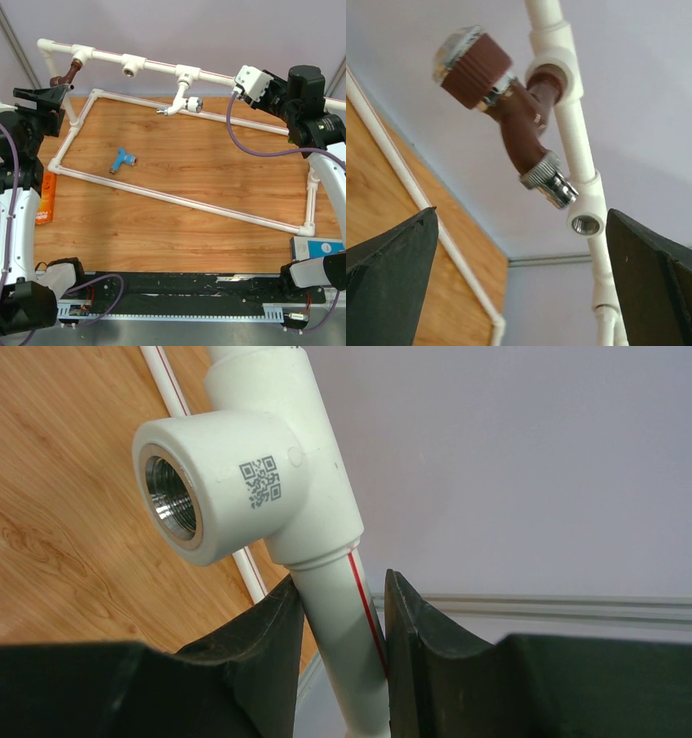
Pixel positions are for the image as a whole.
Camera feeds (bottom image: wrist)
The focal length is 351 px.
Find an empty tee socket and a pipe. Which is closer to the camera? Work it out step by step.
Empty tee socket: pixel (176, 497), depth: about 9.9 cm
Pipe: pixel (342, 623), depth: about 12.3 cm
Comparison: 9.9 < 12.3
Answer: empty tee socket
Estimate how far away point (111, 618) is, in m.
0.398
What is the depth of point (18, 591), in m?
0.341
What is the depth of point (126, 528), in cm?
41.7
